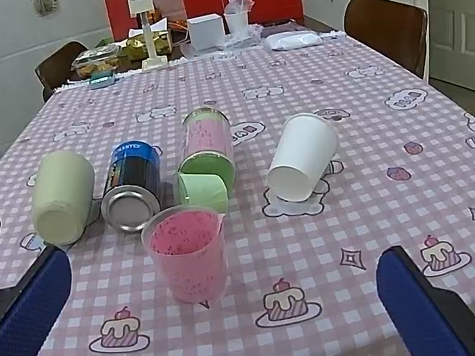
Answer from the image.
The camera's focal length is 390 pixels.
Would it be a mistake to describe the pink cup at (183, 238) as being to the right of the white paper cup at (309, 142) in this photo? yes
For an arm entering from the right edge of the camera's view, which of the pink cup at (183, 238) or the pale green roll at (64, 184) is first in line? the pink cup
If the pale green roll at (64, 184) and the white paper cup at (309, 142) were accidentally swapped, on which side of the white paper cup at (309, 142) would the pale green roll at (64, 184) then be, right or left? right
